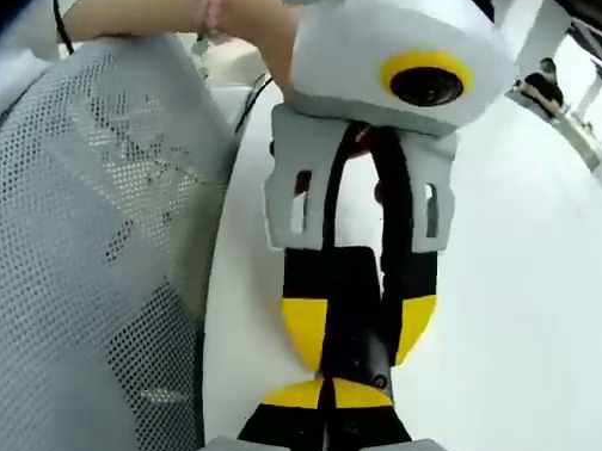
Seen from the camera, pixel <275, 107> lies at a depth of 98 millimetres.
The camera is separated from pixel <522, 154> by 319 millimetres.
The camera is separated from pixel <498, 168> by 267 millimetres.
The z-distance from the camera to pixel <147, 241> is 183 millimetres.
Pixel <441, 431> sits 99 millimetres from the camera.
